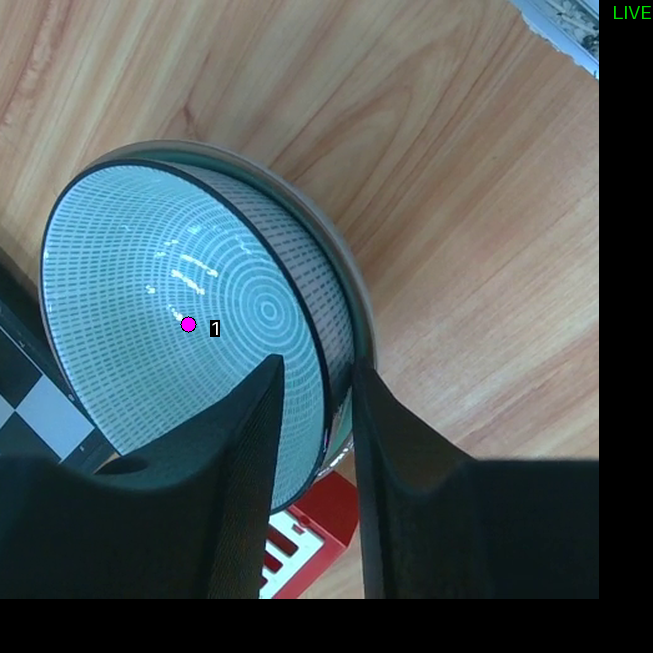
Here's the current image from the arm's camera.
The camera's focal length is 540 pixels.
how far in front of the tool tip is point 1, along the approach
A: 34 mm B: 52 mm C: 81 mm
A
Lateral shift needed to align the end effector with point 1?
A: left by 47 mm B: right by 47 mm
A
